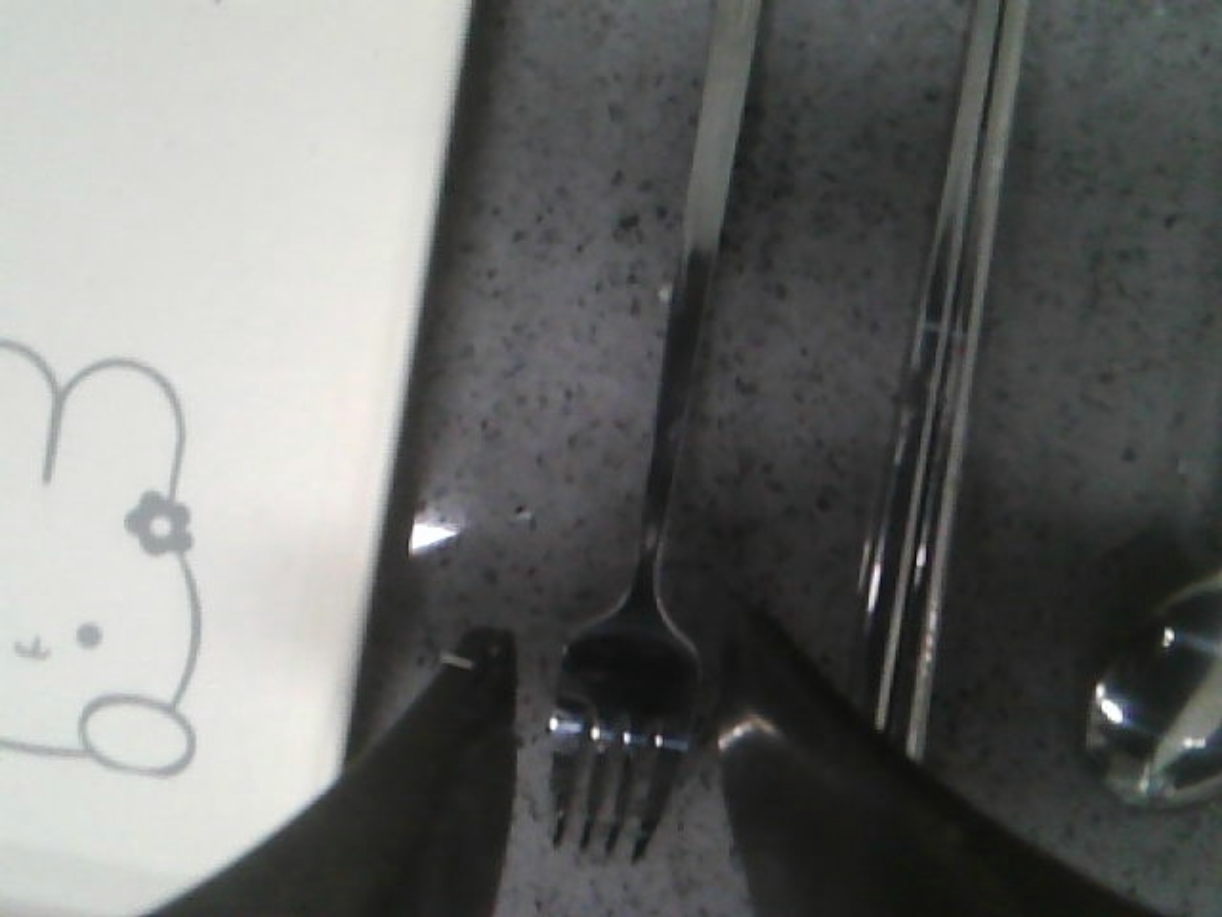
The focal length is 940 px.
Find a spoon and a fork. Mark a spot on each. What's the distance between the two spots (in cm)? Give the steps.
Spoon: at (1163, 709), depth ≈ 17.1 cm
Fork: at (632, 661), depth ≈ 16.6 cm
Difference in the image plane ≈ 9.6 cm
Depth difference = 17.1 − 16.6 = 0.5 cm
Distance = √(difference in the image plane² + depth difference²) = √(9.6² + 0.5²) = 9.6 cm
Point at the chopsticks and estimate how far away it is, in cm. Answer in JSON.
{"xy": [946, 383], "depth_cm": 16.9}
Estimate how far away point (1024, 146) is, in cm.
16.8
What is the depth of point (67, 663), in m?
0.170
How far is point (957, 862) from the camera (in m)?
0.066
